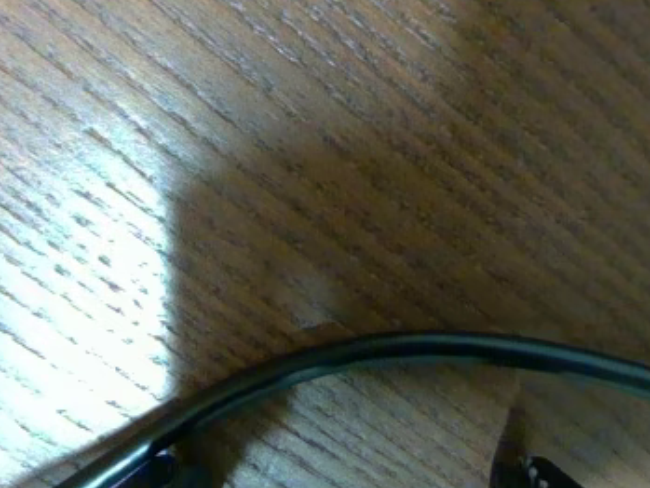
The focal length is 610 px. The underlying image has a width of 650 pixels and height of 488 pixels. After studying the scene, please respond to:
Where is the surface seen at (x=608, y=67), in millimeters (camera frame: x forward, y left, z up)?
(77, -36, 23)

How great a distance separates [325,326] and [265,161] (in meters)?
0.025

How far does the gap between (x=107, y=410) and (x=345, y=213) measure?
0.048 metres

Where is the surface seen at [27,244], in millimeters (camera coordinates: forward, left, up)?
(87, 42, 0)

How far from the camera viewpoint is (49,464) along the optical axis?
0.096m

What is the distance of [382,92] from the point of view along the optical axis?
3.12 inches

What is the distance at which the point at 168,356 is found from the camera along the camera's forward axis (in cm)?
9.0

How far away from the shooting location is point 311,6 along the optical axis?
77 millimetres

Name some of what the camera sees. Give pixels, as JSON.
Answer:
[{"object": "black cable", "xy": [496, 352]}]

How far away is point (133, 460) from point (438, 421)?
4.8cm

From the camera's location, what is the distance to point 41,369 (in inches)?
3.61

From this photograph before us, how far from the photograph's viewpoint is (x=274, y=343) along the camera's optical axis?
0.089 m

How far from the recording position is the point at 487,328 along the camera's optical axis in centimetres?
8.8

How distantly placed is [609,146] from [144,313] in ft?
0.226

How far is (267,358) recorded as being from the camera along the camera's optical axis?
0.295ft
